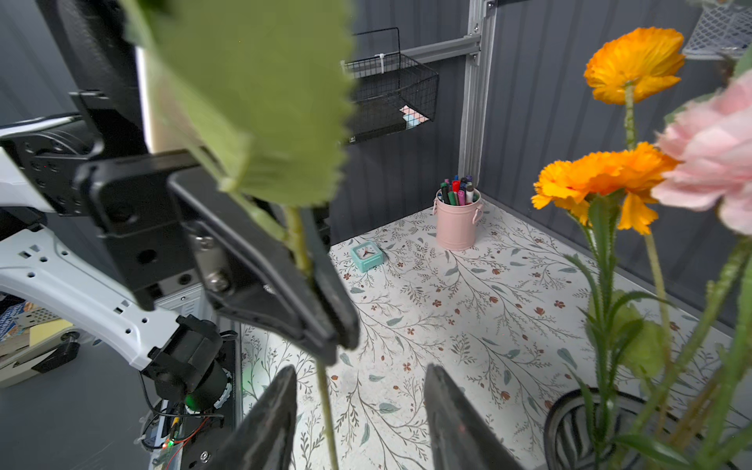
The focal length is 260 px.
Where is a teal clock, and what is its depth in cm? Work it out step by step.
Location: (367, 253)
Endpoints: (353, 262), (380, 249)
Size in pixels = sqrt((380 - 353)^2 + (262 - 249)^2) = 30 px
Real size: about 7.2 cm
Distance from the camera = focal length * real size / size in pixels = 260 * 7.2 / 30 = 62.4 cm
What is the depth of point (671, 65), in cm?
21.2
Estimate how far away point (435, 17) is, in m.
0.623
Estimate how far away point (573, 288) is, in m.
0.503
